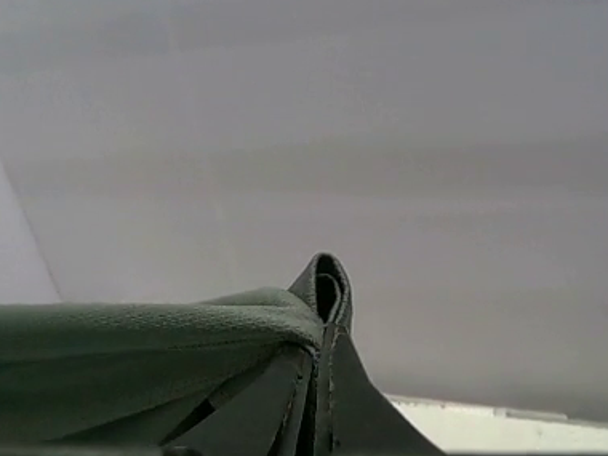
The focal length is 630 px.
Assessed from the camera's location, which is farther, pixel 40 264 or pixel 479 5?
pixel 40 264

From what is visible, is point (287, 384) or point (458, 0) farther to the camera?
point (458, 0)

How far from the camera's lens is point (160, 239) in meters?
0.978

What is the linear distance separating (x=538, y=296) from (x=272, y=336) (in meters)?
0.687

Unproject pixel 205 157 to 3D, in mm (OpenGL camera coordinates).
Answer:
(-132, 95, -872)

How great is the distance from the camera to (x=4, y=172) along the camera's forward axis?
3.422 ft

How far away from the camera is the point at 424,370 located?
2.875 feet

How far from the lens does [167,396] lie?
15.5cm

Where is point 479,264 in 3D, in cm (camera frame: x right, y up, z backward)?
(22.0, -4.6, -77.2)

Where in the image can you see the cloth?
(261, 320)

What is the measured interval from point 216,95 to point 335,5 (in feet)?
0.658

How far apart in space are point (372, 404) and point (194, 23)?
76.2cm

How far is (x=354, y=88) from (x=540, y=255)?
0.296m

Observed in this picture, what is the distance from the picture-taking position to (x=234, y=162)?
857 millimetres

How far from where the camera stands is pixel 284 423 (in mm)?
86

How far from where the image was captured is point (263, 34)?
0.759m

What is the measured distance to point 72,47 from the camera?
0.882 metres

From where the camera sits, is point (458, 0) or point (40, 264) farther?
point (40, 264)
